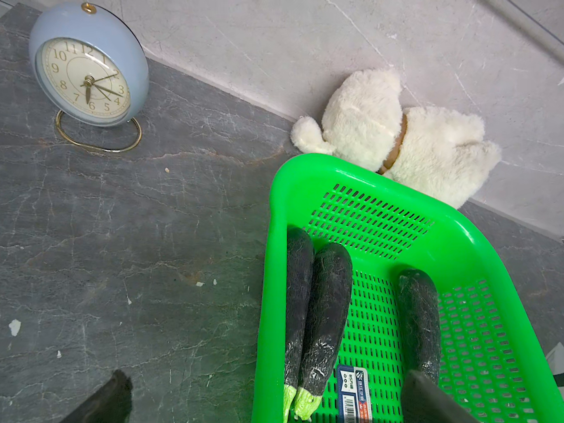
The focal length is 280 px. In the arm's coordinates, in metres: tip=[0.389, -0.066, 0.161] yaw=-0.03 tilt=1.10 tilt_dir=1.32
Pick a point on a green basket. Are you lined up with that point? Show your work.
Green basket: pixel (397, 229)
Spot straight below the gripper: (189, 414)
Offset right in the picture ≈ 0.193 m
Offset up in the picture ≈ 0.167 m
Picture right, in the arm's axes = (cos(yaw), sin(yaw)) = (cos(-0.03), sin(-0.03)) = (1.000, -0.030)
Picture up, in the arm's axes = (-sin(yaw), cos(yaw)) = (0.030, 1.000)
Move = offset right * picture right + offset up * picture up = 0.193 * (1.000, -0.030) + 0.167 * (0.030, 1.000) = (0.198, 0.161) m
New position = tip + move = (0.389, -0.066) + (0.198, 0.161) = (0.587, 0.095) m
Length of the move = sqrt(0.198^2 + 0.161^2) = 0.255 m
Lined up (within 0.02 m)? 0.255 >= 0.02, so no
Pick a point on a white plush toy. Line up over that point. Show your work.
White plush toy: pixel (439, 157)
Spot straight below the gripper: (189, 414)
Offset right in the picture ≈ 0.267 m
Offset up in the picture ≈ 0.274 m
Picture right, in the arm's axes = (cos(yaw), sin(yaw)) = (cos(-0.03), sin(-0.03)) = (1.000, -0.030)
Picture up, in the arm's axes = (-sin(yaw), cos(yaw)) = (0.030, 1.000)
Move = offset right * picture right + offset up * picture up = 0.267 * (1.000, -0.030) + 0.274 * (0.030, 1.000) = (0.275, 0.266) m
New position = tip + move = (0.389, -0.066) + (0.275, 0.266) = (0.664, 0.200) m
Length of the move = sqrt(0.275^2 + 0.266^2) = 0.383 m
Lined up before moving (within 0.02 m)? 0.383 >= 0.02, so no
